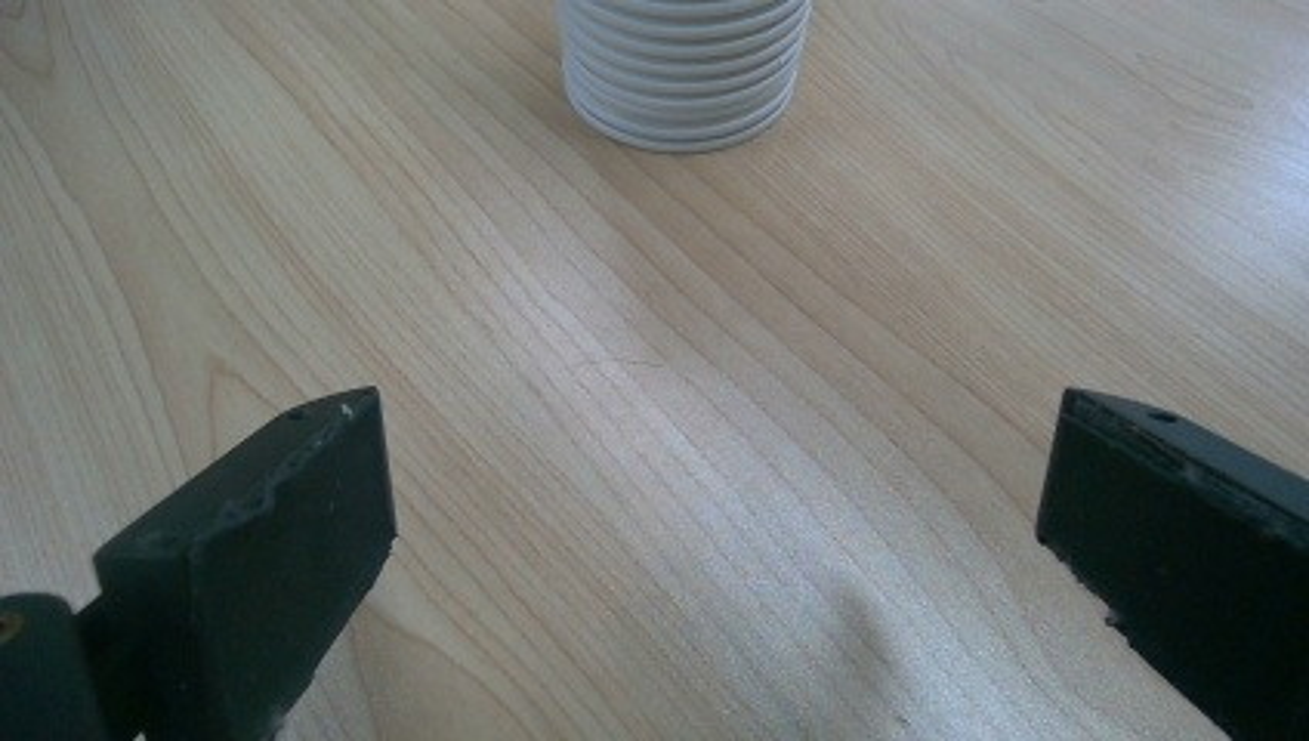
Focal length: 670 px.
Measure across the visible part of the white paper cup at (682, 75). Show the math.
Physical span ~ 6.6 cm
Edge pixels: (566, 75), (794, 75)
Apparent span = 794 - 566 = 228 px
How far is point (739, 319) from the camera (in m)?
0.168
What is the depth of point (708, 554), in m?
0.139
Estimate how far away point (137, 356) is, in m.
0.163
